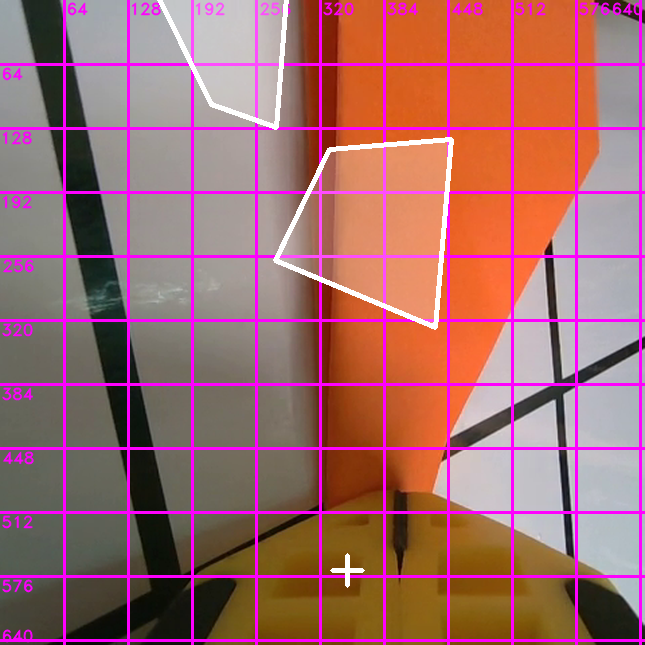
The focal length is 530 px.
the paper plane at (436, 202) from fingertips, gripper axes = 0.6cm to the right; 4.9cm up; 3.0cm forward
